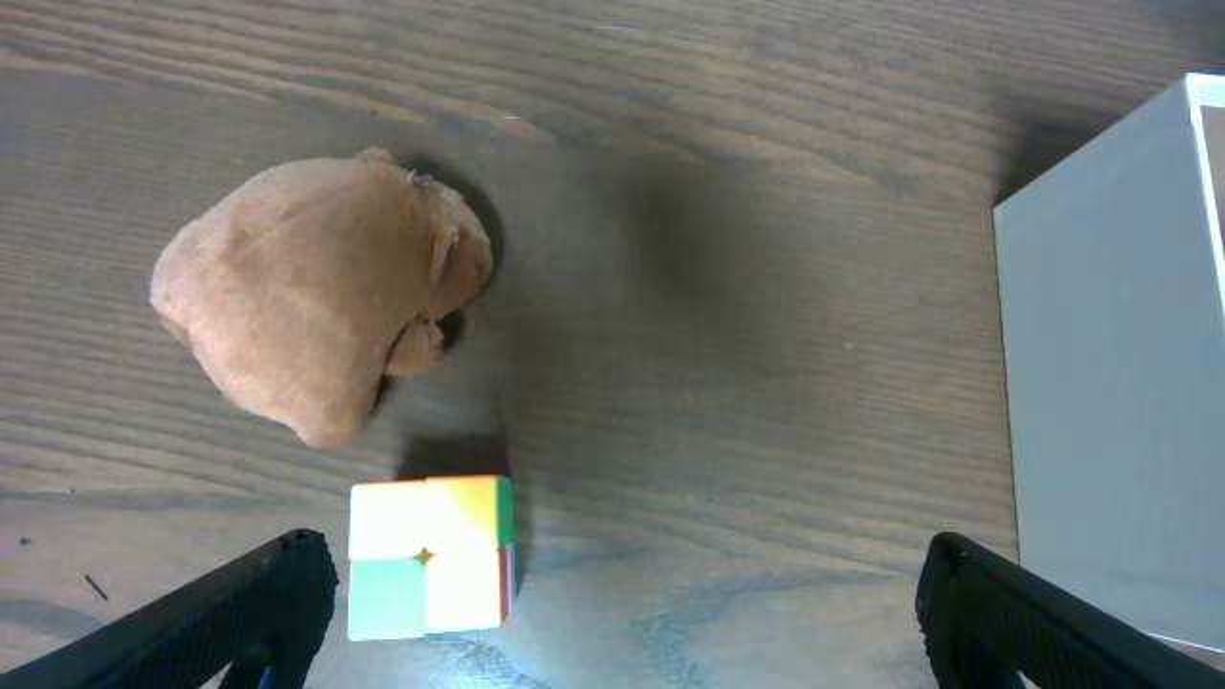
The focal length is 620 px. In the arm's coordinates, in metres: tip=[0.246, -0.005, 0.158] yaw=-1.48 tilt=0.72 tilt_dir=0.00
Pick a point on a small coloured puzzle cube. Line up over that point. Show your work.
Small coloured puzzle cube: at (431, 527)
Spot straight below the gripper: (583, 531)
Error right in the picture ≈ -0.052 m
Error up in the picture ≈ 0.003 m
Picture right, in the arm's axes = (cos(yaw), sin(yaw)) = (cos(-1.48), sin(-1.48)) = (0.091, -0.996)
Picture up, in the arm's axes = (-sin(yaw), cos(yaw)) = (0.996, 0.091)
Move = error right × picture right + error up × picture up = -0.052 × (0.091, -0.996) + 0.003 × (0.996, 0.091) = (-0.002, 0.052) m
Goal = tip + move = (0.246, -0.005) + (-0.002, 0.052) = (0.244, 0.047) m
Length of the move = √((-0.002)² + 0.052²) = 0.052 m
Lined up already (within 0.02 m)? 0.052 ≥ 0.02, so no
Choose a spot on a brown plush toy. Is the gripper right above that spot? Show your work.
Brown plush toy: at (312, 276)
Spot straight below the gripper: (583, 531)
Error right in the picture ≈ -0.088 m
Error up in the picture ≈ 0.078 m
Picture right, in the arm's axes = (cos(yaw), sin(yaw)) = (cos(-1.48), sin(-1.48)) = (0.091, -0.996)
Picture up, in the arm's axes = (-sin(yaw), cos(yaw)) = (0.996, 0.091)
Move = error right × picture right + error up × picture up = -0.088 × (0.091, -0.996) + 0.078 × (0.996, 0.091) = (0.070, 0.095) m
Goal = tip + move = (0.246, -0.005) + (0.070, 0.095) = (0.316, 0.090) m
Length of the move = √(0.070² + 0.095²) = 0.118 m
Lined up (within 0.02 m)? 0.118 ≥ 0.02, so no
